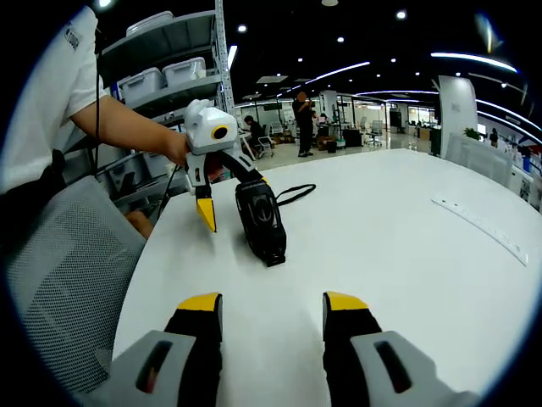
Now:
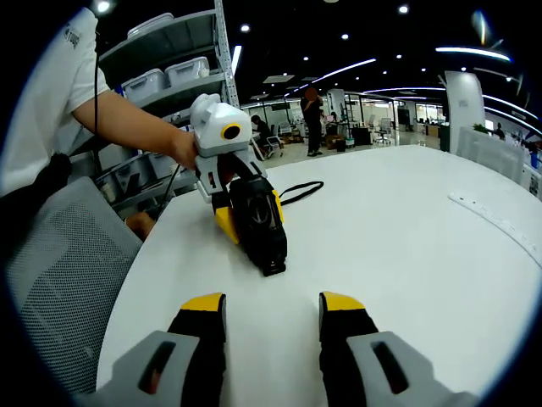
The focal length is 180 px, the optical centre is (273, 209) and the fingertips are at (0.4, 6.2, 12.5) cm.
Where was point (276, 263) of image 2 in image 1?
[278, 255]
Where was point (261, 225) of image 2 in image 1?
[265, 223]
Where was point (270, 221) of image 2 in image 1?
[273, 220]
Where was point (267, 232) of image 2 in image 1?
[270, 230]
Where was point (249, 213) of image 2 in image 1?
[255, 212]
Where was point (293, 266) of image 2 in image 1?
[293, 260]
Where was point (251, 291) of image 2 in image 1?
[252, 288]
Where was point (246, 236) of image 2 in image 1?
[251, 232]
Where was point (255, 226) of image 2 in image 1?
[260, 224]
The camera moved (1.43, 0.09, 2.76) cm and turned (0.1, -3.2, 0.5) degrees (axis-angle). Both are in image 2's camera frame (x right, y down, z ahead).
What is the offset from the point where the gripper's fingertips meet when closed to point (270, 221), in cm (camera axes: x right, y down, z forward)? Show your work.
Match in image 1: (273, 220)
Lens distortion: small
Without the rotation = (273, 220) rotated by (-0.1, 3.2, -0.5) degrees = (283, 220)
Shift in x = 283 - 270 = 13 px
Pixels from centre = 283 - 273 = 10 px
Depth = (focal length · move right - pixels from centre · move ahead) / shift = (180 · 1.43 - 10 · 2.76) / 13 = (257.4 - 27.6) / 13 = 229.8 / 13 = 17.7 cm
Right of the camera = (x - centre x) · depth / focal length = (270 - 273) · 17.7 / 180 = -0.3 cm
Down from the camera = (y - centre y) · depth / focal length = (221 - 209) · 17.7 / 180 = 1.2 cm
From the fingertips = (right, down, depth) - fingertips = (-0.3, 1.2, 17.7) - (0.4, 6.2, 12.5) = (-0.7, -5.0, 5.2) cm
Between the fingers? no
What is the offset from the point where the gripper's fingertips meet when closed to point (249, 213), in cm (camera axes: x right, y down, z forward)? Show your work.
Match in image 1: (255, 212)
Lens distortion: small
Without the rotation = (255, 212) rotated by (-0.1, 3.2, -0.5) degrees = (265, 212)
Shift in x = 265 - 249 = 16 px
Pixels from centre = 265 - 273 = -8 px
Depth = (focal length · move right - pixels from centre · move ahead) / shift = (180 · 1.43 - (-8) · 2.76) / 16 = (257.4 - (-22.08)) / 16 = 279.48 / 16 = 17.5 cm
Right of the camera = (x - centre x) · depth / focal length = (249 - 273) · 17.5 / 180 = -2.3 cm
Down from the camera = (y - centre y) · depth / focal length = (213 - 209) · 17.5 / 180 = 0.4 cm
From the fingertips = (right, down, depth) - fingertips = (-2.3, 0.4, 17.5) - (0.4, 6.2, 12.5) = (-2.7, -5.8, 5.0) cm
Between the fingers? no
